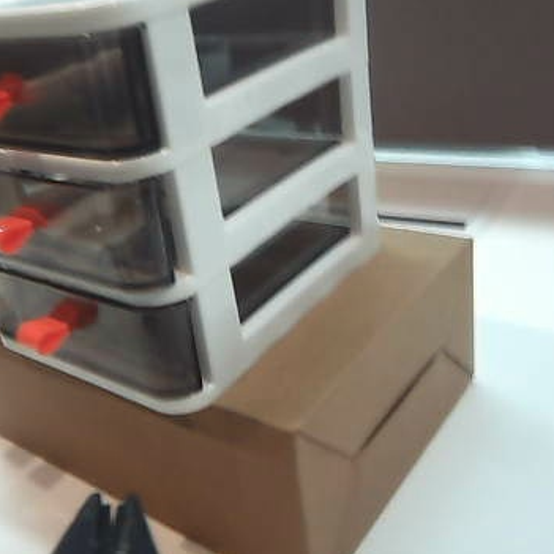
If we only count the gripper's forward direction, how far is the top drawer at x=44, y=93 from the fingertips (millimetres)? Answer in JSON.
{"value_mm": 180}
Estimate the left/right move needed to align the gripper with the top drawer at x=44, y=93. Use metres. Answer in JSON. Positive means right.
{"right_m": -0.043}
